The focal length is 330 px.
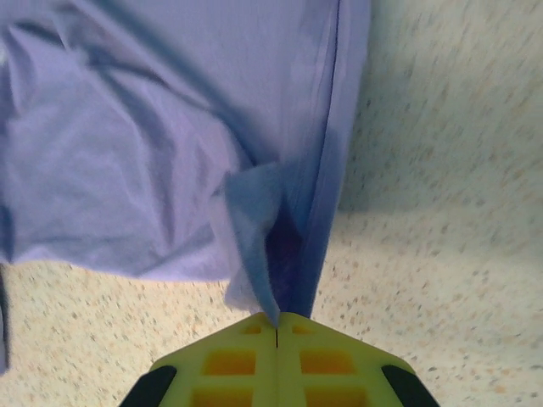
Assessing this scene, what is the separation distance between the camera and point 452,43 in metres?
0.185

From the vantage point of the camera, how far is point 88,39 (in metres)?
0.268

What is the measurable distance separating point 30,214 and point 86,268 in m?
0.076

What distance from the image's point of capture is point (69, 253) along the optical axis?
25.0 cm

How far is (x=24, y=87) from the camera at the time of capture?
285 millimetres

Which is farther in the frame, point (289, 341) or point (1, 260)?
point (1, 260)

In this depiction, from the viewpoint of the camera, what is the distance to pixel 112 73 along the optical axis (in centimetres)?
25.4

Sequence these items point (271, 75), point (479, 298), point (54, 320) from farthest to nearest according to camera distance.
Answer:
point (54, 320) → point (271, 75) → point (479, 298)

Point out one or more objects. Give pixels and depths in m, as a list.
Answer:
- shirt (128, 144): 0.245 m

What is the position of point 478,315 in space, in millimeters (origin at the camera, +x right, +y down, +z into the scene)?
(103, 54, 164)

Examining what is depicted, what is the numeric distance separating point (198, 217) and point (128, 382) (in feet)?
0.403

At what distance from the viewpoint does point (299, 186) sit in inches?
7.61

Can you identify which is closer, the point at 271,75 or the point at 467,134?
the point at 467,134

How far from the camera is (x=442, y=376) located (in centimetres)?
16.5

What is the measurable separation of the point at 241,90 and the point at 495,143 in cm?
15.4

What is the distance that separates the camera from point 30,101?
28.5cm

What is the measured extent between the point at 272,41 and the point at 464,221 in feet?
0.533

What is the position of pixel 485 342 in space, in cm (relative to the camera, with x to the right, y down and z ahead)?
(10.5, 6.7, 16.2)
